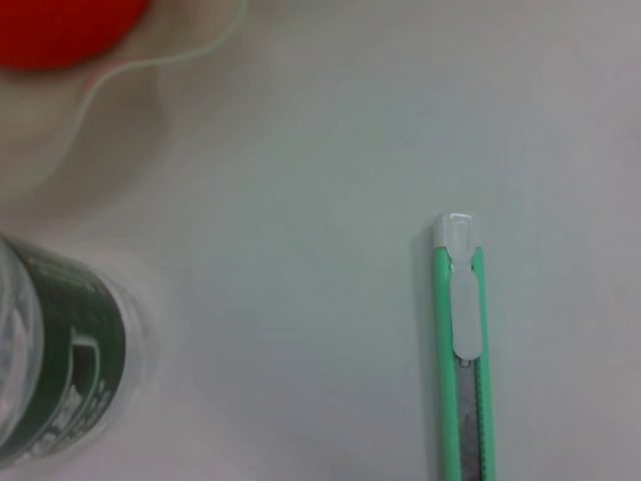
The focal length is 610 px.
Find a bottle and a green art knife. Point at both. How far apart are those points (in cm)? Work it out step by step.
Bottle: pixel (74, 331), depth: about 14.5 cm
Green art knife: pixel (459, 271), depth: about 19.8 cm
Offset in the image plane: about 10.4 cm
Depth offset = 19.8 - 14.5 = 5.3 cm
Distance = sqrt(offset in the image plane^2 + depth offset^2) = sqrt(10.4^2 + 5.3^2) = 11.7 cm
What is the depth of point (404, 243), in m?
0.210
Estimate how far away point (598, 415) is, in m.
0.197
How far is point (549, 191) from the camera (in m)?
0.213
